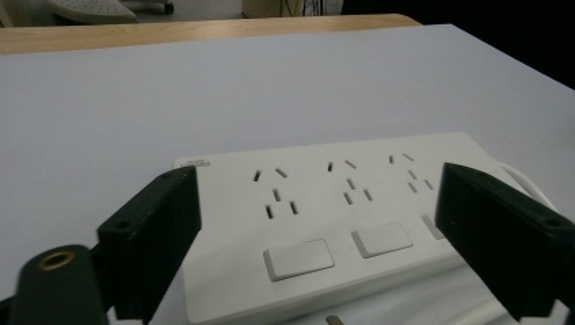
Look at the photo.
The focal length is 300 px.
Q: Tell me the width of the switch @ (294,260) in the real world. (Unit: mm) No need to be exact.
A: 13 mm.
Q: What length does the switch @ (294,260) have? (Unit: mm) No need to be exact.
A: 30 mm.
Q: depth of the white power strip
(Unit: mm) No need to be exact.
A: 139 mm.
